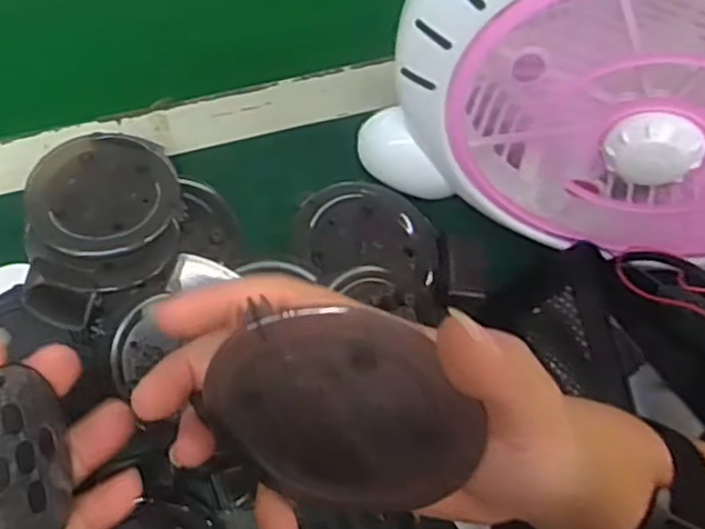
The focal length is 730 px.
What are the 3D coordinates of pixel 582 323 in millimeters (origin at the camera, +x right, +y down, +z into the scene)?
(115, 31, 426)

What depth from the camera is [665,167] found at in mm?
379

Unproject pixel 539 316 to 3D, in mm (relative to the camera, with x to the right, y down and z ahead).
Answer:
(95, 27, 426)

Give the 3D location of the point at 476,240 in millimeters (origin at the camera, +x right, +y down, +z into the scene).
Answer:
(73, -16, 487)

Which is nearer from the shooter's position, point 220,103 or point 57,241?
point 57,241

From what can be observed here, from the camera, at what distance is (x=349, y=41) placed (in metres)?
0.655

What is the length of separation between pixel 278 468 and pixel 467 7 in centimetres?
23.2

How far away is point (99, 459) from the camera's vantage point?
0.868ft

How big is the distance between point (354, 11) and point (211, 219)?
0.946 ft

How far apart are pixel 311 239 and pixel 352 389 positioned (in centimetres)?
20.9

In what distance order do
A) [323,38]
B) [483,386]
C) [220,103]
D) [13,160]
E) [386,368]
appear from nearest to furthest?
[483,386] → [386,368] → [13,160] → [220,103] → [323,38]

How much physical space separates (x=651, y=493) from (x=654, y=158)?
0.151 m

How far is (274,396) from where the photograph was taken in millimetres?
249

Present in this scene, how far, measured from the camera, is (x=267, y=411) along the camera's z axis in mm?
254

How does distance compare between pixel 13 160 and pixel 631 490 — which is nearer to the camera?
pixel 631 490

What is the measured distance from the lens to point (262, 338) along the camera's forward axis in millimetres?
234

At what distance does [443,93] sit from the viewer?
40.7 centimetres

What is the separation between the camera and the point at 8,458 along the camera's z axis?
223mm

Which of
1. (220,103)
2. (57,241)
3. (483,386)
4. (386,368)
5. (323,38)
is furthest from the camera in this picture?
(323,38)

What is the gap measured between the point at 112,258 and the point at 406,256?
0.177 meters

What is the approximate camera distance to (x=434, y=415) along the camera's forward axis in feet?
0.812

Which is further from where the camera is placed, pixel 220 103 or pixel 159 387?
pixel 220 103

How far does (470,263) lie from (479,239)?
0.020 m
